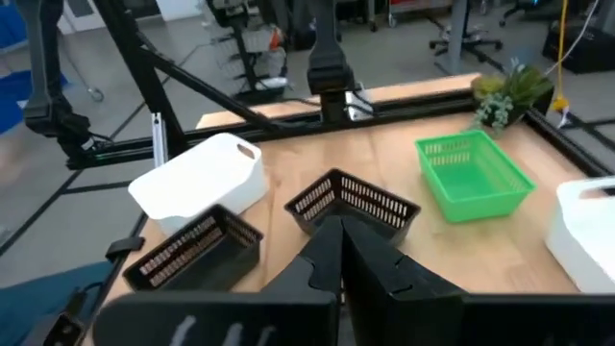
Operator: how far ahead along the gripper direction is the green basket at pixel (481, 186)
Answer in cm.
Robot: Roughly 33.9 centimetres.
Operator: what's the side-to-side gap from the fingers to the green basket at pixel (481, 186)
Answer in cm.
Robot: 25.1 centimetres to the right.
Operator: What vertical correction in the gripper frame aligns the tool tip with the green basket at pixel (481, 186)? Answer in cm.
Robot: 12.7 centimetres down.
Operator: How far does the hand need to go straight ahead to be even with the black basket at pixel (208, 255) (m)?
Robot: Roughly 0.286 metres.
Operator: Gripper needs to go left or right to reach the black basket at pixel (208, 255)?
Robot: Left.
